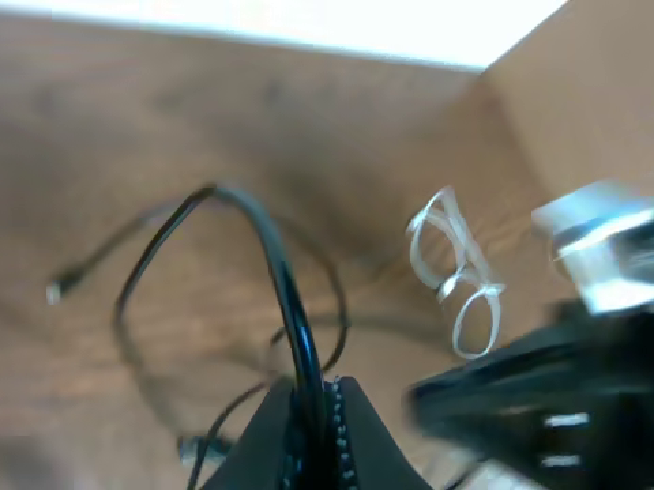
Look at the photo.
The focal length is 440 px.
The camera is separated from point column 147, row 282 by 36.6 centimetres.
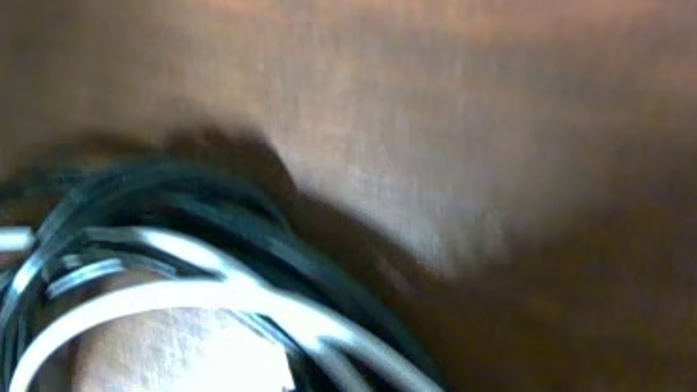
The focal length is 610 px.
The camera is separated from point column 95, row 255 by 11.5 centimetres.
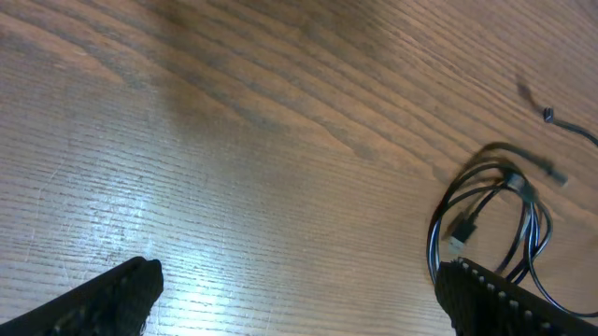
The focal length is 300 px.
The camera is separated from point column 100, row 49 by 17.0 centimetres.
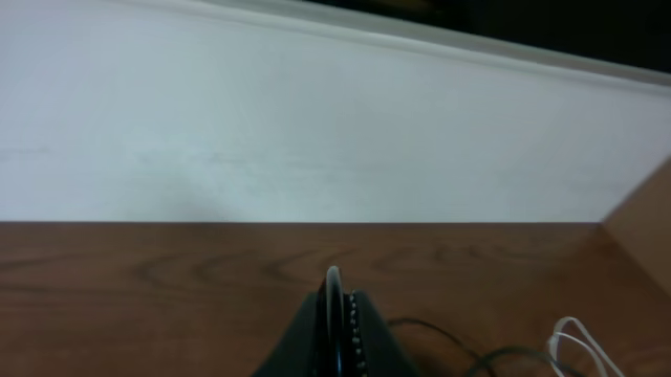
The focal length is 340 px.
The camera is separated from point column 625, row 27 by 63.4 centimetres.
